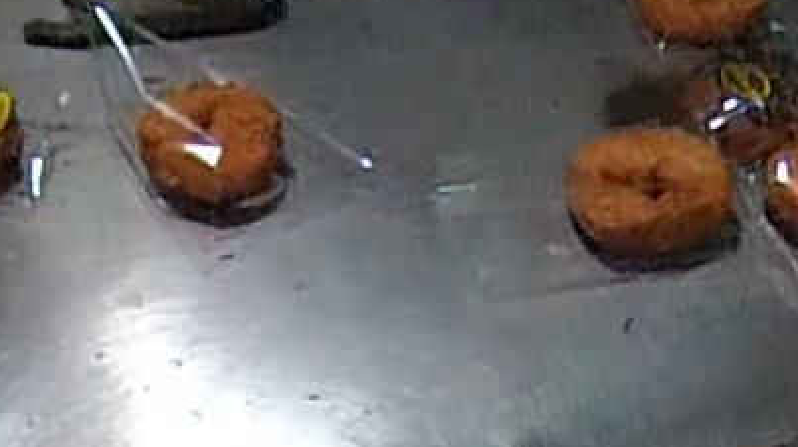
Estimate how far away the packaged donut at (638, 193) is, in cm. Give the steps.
Edge pixels: (565, 193), (733, 193)
Actual span: about 10.5 cm
Span in the image = 733 - 565 = 168 px
Focal length: about 1190 px
Distance from the camera = focal length * actual span / span in the image = 1190 * 10.5 / 168 = 74.4 cm
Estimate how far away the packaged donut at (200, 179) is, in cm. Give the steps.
Edge pixels: (136, 149), (285, 149)
Actual span: about 9.4 cm
Span in the image = 285 - 136 = 149 px
Distance from the camera = focal length * actual span / span in the image = 1190 * 9.4 / 149 = 75.1 cm
